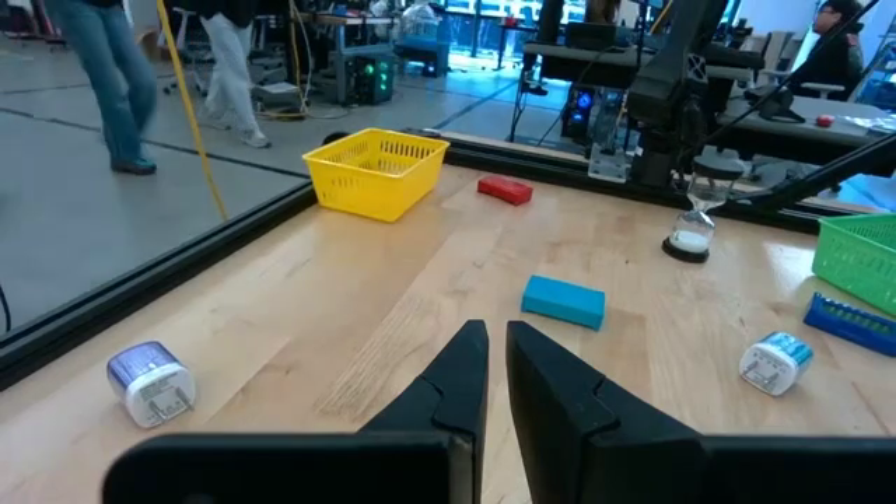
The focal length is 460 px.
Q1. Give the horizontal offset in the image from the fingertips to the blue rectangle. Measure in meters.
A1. Right by 0.075 metres

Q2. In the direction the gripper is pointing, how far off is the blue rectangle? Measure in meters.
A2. 0.220 metres

